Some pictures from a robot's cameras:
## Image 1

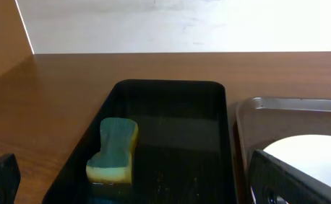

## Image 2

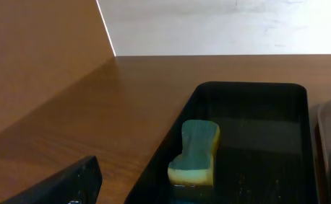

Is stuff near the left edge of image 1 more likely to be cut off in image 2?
no
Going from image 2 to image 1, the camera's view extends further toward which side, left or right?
right
